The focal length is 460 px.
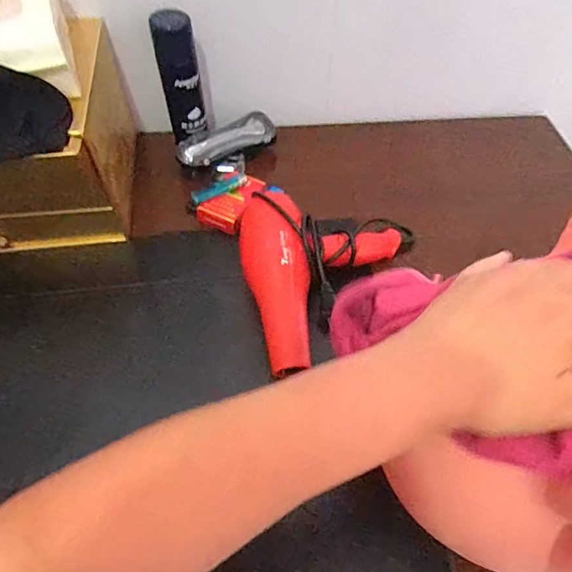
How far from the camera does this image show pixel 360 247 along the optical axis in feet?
1.885

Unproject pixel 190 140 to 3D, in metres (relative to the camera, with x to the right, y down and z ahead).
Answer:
(-0.136, -0.212, 0.691)

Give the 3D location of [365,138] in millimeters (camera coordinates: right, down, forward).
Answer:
(143, -258, 806)

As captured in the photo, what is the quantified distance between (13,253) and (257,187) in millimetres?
324

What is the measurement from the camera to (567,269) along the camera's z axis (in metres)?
0.252

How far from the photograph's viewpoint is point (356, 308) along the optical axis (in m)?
0.373

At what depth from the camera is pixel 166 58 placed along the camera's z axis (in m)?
0.605

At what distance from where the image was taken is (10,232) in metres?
0.598

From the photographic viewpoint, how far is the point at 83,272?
0.673 metres

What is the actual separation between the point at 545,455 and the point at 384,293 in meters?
0.177

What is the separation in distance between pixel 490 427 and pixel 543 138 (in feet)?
2.474

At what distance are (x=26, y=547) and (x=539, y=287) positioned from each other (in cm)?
28.4

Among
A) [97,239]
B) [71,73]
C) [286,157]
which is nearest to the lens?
[71,73]

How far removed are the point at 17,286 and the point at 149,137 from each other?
353mm

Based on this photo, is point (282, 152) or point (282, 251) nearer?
point (282, 251)

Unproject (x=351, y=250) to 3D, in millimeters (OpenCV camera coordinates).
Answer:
(82, -43, 556)

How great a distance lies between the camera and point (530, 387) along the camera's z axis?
205mm

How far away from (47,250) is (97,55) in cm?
25.1

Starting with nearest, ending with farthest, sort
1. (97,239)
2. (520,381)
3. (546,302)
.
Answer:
1. (520,381)
2. (546,302)
3. (97,239)

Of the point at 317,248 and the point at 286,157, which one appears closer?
the point at 317,248

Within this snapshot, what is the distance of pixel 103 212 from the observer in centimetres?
57.9

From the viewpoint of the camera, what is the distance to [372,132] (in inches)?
32.41

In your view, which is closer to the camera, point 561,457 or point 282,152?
point 561,457
